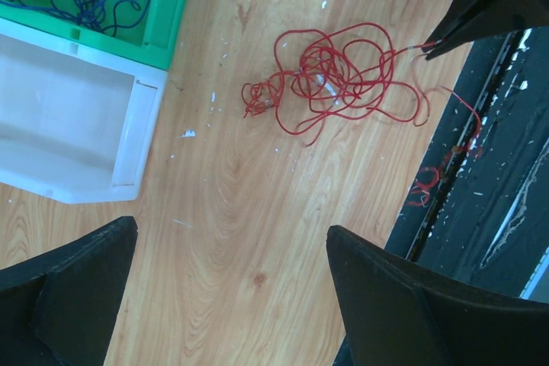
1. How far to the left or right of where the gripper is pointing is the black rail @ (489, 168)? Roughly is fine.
Right by 25 centimeters
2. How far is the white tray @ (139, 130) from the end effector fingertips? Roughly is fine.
About 17 centimeters
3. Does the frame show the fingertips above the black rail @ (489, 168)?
No
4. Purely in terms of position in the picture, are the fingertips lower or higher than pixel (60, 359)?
Higher
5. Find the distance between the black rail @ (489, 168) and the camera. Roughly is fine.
About 32 centimeters
